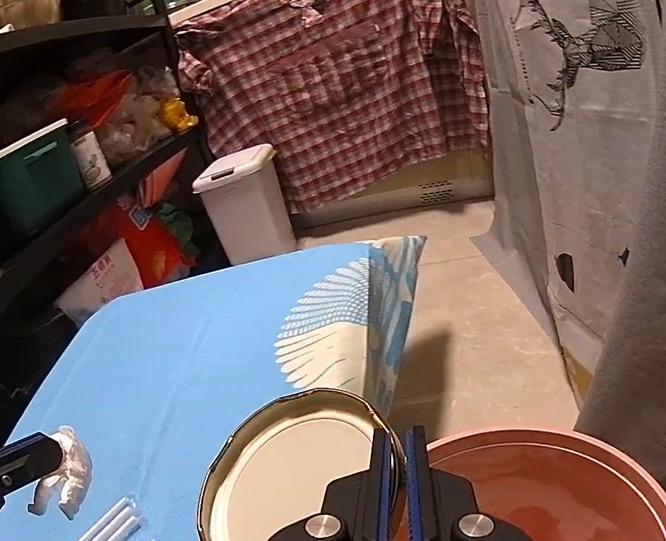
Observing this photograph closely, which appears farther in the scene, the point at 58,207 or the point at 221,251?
the point at 221,251

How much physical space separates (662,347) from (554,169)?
304 millimetres

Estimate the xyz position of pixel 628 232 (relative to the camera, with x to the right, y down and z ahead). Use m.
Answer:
(0.297, -0.050, 0.369)

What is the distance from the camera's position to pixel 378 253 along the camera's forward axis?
1.858 ft

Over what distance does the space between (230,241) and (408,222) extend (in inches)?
21.08

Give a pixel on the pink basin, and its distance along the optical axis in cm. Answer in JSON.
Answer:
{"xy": [645, 496], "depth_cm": 21.5}

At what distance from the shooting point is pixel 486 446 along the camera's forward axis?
306 mm

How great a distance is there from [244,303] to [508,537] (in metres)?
0.47

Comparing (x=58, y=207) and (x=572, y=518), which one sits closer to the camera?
(x=572, y=518)

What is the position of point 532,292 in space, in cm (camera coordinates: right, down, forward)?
(42.5, 3.9, 86.0)

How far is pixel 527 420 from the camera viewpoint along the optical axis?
0.61 m

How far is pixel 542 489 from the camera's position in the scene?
0.30m

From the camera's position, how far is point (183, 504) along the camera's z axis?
285 millimetres

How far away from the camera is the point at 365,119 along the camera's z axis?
117.9cm

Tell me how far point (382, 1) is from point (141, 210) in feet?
2.68

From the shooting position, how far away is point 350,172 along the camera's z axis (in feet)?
4.11

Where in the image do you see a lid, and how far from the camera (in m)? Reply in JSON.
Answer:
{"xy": [292, 482], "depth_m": 0.134}

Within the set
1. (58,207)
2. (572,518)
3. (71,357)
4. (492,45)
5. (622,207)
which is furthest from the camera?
(492,45)

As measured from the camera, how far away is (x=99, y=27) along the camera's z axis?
0.76m
